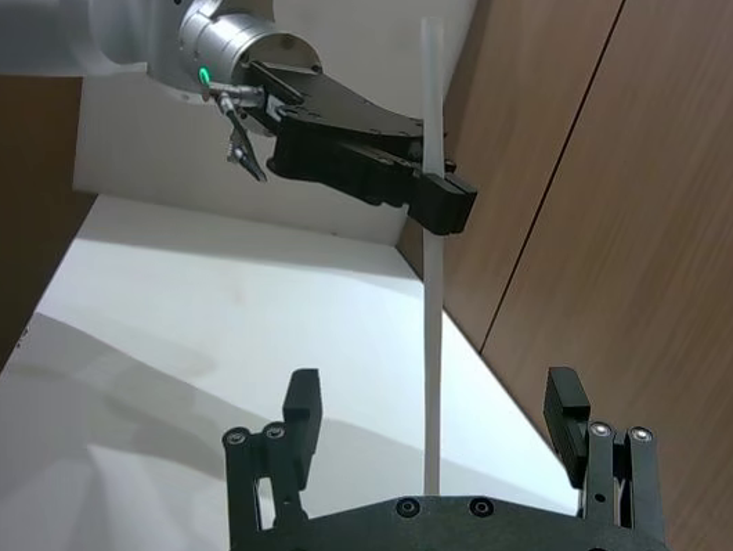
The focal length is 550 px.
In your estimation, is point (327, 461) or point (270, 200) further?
point (270, 200)

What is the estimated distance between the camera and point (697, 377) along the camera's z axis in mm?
408

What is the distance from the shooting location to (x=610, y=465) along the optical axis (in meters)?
0.134

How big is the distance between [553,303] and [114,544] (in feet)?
1.476

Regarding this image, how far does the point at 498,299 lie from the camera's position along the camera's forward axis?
2.240 ft

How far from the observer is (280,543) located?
0.113 meters

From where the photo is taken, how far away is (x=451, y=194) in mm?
185

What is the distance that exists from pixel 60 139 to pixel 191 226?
252 millimetres

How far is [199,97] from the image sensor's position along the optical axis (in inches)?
13.48

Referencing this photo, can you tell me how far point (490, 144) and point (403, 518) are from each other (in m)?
0.684

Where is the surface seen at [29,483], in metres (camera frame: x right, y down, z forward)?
(-0.222, 0.138, 0.371)

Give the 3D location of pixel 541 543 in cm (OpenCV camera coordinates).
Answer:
(3.6, 5.4, 10.8)

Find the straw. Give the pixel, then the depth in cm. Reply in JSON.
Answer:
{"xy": [432, 284], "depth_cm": 22.3}

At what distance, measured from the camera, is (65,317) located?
0.542 m

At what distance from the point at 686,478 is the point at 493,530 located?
38.9cm

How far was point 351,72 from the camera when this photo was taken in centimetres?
83.6

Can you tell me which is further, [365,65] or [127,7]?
[365,65]

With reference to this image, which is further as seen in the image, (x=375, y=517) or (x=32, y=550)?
(x=32, y=550)
